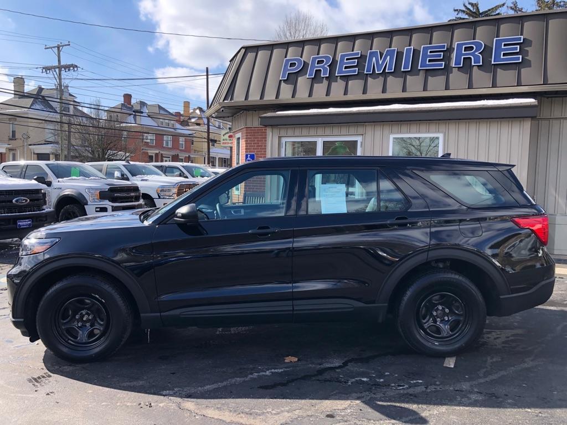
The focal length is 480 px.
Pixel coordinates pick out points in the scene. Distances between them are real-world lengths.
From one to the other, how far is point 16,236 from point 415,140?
7885 mm

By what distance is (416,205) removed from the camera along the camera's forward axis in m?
4.20

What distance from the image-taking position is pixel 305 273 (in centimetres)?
404

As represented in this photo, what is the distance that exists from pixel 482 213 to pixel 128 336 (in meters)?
3.25

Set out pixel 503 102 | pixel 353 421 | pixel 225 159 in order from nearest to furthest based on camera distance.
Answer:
pixel 353 421 → pixel 503 102 → pixel 225 159

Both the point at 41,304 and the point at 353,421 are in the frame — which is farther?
the point at 41,304

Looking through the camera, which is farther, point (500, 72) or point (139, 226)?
point (500, 72)

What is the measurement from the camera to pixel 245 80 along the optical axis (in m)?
10.6

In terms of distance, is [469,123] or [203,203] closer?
[203,203]

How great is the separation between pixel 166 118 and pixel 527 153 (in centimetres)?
5354

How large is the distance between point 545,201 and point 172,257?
7.65 meters

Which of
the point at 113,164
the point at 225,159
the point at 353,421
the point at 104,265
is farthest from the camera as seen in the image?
the point at 225,159

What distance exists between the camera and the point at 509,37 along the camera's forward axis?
853 centimetres

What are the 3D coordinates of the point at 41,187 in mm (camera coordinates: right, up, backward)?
(-4966, 506, -9852)

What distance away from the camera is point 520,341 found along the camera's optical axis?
15.6ft

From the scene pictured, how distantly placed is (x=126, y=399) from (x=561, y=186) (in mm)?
8411

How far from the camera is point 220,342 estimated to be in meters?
4.68

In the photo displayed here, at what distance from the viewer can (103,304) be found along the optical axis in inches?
160

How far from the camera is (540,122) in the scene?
8.83 metres

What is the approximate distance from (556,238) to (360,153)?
394 centimetres

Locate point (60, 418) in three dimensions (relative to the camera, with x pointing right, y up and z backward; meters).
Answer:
(-1.51, -1.39, -3.24)

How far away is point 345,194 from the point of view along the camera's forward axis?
4.22 meters

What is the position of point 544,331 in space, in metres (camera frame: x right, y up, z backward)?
(2.75, -1.26, -5.04)
